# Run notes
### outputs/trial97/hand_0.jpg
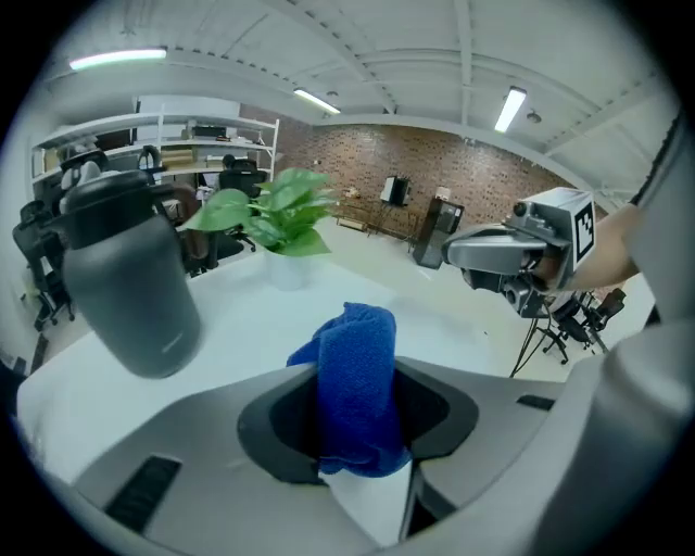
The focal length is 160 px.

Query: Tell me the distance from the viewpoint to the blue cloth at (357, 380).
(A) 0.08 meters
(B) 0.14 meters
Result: (A) 0.08 meters
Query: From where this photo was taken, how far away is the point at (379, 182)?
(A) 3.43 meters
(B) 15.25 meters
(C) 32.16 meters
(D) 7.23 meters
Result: (A) 3.43 meters
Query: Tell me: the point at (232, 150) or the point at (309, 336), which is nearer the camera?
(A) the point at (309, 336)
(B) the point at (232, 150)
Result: (A) the point at (309, 336)
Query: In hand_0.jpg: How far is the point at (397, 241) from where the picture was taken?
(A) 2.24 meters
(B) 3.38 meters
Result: (B) 3.38 meters
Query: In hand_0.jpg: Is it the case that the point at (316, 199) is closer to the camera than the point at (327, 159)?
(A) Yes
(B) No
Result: (A) Yes
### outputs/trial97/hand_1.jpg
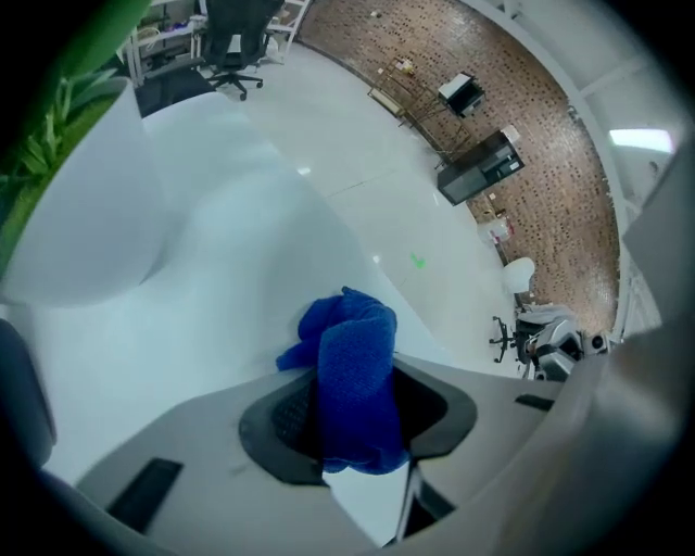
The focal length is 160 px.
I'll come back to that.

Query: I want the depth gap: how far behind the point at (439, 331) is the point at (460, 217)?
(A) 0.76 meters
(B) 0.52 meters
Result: (A) 0.76 meters
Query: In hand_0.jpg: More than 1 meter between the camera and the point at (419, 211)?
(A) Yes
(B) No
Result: (A) Yes
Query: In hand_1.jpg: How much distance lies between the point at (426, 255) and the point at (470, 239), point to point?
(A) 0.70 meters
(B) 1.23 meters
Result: (B) 1.23 meters
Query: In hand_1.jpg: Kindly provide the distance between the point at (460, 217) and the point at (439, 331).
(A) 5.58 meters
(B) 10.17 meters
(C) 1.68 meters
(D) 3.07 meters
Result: (C) 1.68 meters
